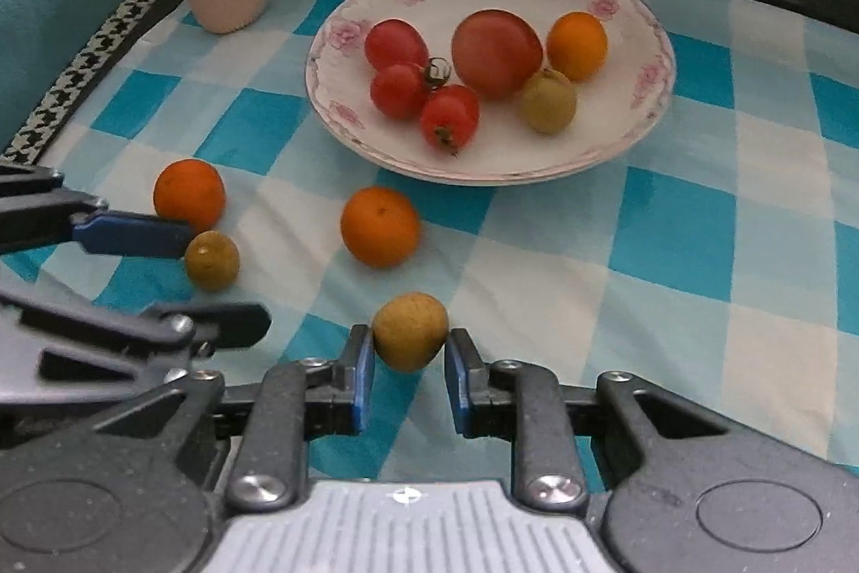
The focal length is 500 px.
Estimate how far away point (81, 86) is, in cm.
29.9
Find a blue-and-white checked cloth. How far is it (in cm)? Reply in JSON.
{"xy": [707, 295], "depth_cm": 17.1}
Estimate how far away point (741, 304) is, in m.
0.165
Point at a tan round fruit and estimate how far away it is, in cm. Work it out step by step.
Pixel: (410, 330)
Opposite edges: (382, 360), (437, 300)
Apparent size = √((437 − 382)² + (360 − 300)²) = 81 px
True size ≈ 2.2 cm
Depth = focal length × true size / apparent size = 500 × 2.2 / 81 = 13.6 cm
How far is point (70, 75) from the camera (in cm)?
28.5
